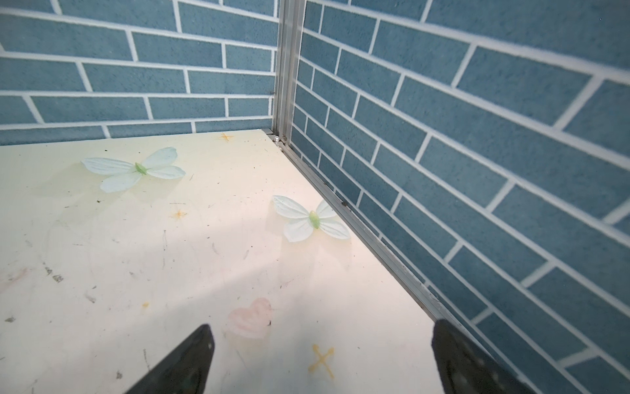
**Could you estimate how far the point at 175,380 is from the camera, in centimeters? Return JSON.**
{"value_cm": 7.0}

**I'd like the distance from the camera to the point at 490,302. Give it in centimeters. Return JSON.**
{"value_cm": 24.3}

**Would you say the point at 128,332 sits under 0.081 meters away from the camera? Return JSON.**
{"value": false}

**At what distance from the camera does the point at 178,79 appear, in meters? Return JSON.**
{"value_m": 0.367}

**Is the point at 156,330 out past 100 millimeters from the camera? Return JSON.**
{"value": true}

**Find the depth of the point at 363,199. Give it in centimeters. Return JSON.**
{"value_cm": 37.0}

